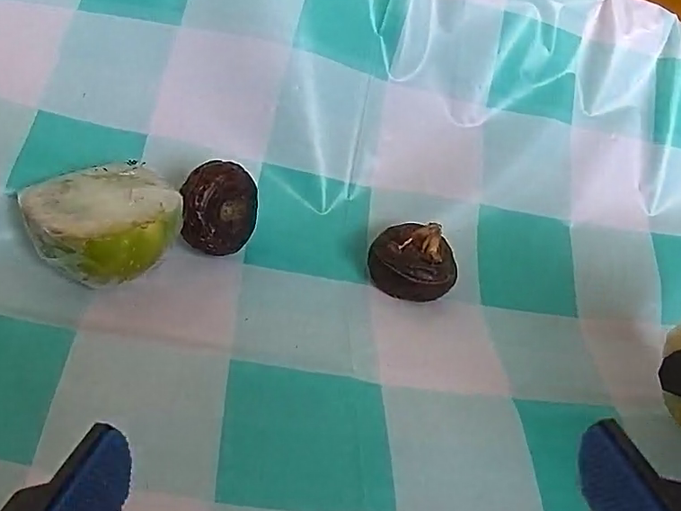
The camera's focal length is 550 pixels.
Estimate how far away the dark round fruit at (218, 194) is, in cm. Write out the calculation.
True size ≈ 4.0 cm
Edge pixels: (218, 160), (218, 255)
Size in pixels = 255 - 160 = 95 px
Depth = focal length · true size / size in pixels = 550 · 4.0 / 95 = 23.2 cm
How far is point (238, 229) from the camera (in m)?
0.230
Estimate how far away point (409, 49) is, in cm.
27.4
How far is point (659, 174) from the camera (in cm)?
30.1
